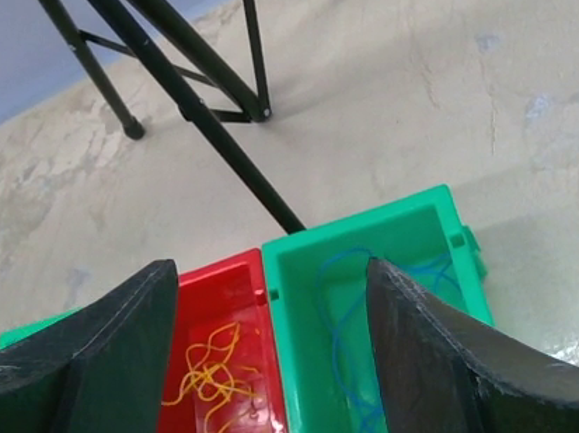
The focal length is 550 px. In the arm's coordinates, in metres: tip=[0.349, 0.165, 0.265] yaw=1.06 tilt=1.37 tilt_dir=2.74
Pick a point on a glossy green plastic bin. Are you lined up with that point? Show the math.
Glossy green plastic bin: pixel (316, 266)
Where the gripper would land if lowered vertically: (465, 389)
Error right in the picture ≈ -0.073 m
Error up in the picture ≈ 0.076 m
Picture right, in the arm's axes = (cos(yaw), sin(yaw)) = (cos(1.06), sin(1.06)) = (0.489, 0.872)
Picture up, in the arm's axes = (-sin(yaw), cos(yaw)) = (-0.872, 0.489)
Move = error right × picture right + error up × picture up = -0.073 × (0.489, 0.872) + 0.076 × (-0.872, 0.489) = (-0.102, -0.026) m
Goal = tip + move = (0.349, 0.165) + (-0.102, -0.026) = (0.247, 0.139) m
Length of the move = √((-0.102)² + (-0.026)²) = 0.105 m
Lined up (within 0.02 m)? 0.105 ≥ 0.02, so no
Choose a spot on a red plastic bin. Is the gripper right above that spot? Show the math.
Red plastic bin: pixel (223, 294)
Where the gripper would land if lowered vertically: (465, 389)
Error right in the picture ≈ -0.146 m
Error up in the picture ≈ 0.068 m
Picture right, in the arm's axes = (cos(yaw), sin(yaw)) = (cos(1.06), sin(1.06)) = (0.489, 0.872)
Picture up, in the arm's axes = (-sin(yaw), cos(yaw)) = (-0.872, 0.489)
Move = error right × picture right + error up × picture up = -0.146 × (0.489, 0.872) + 0.068 × (-0.872, 0.489) = (-0.131, -0.094) m
Goal = tip + move = (0.349, 0.165) + (-0.131, -0.094) = (0.218, 0.071) m
Length of the move = √((-0.131)² + (-0.094)²) = 0.161 m
Lined up (within 0.02 m)? 0.161 ≥ 0.02, so no
